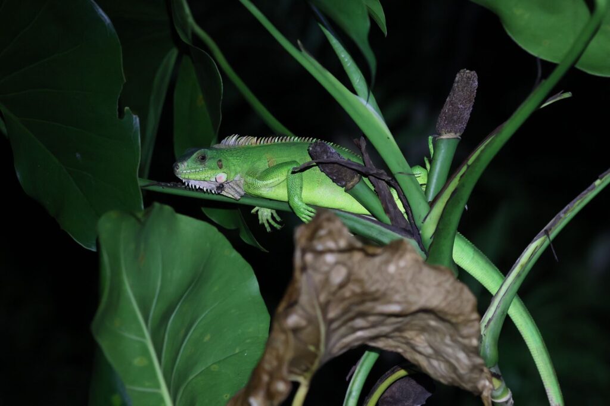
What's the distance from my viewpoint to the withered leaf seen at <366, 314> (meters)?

0.916 m

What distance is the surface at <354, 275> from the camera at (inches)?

34.7 in

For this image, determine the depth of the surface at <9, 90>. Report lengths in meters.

1.260 m

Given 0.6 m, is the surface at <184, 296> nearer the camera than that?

no

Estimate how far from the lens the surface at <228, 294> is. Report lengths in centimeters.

106.8 cm

